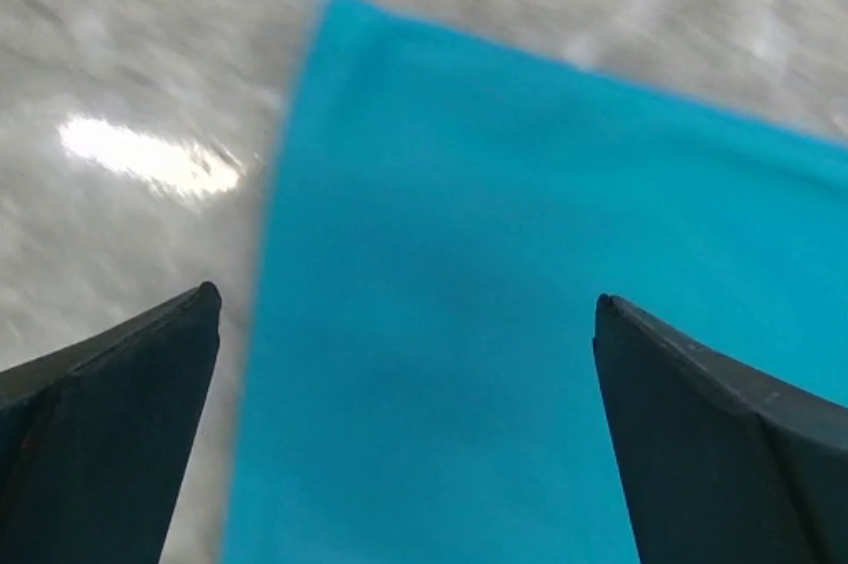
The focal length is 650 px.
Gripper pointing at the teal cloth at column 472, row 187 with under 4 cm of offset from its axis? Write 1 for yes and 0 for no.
0
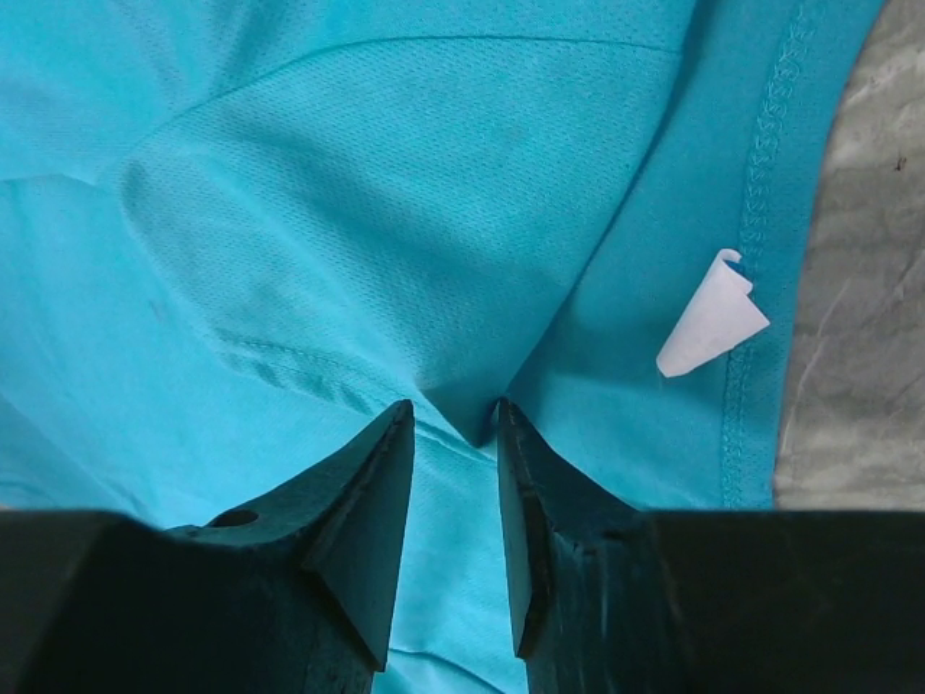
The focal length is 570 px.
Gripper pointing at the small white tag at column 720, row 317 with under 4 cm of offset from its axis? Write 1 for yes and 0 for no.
0
